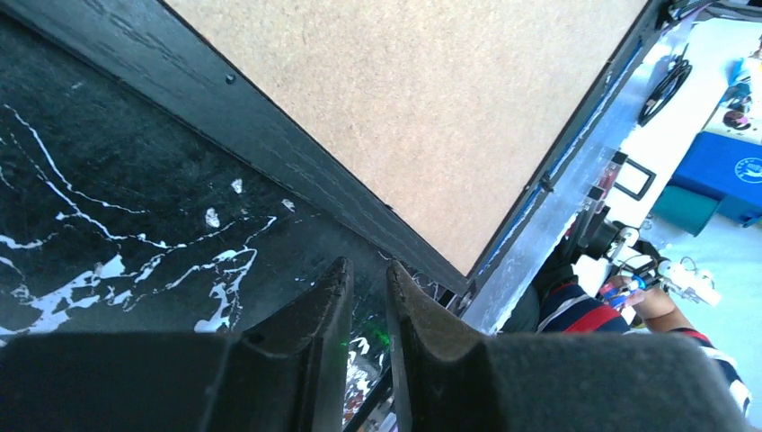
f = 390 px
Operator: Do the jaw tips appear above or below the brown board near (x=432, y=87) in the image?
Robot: below
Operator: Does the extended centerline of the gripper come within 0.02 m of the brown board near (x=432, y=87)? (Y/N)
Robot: N
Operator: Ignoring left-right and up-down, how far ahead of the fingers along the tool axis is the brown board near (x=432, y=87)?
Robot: 0.05 m
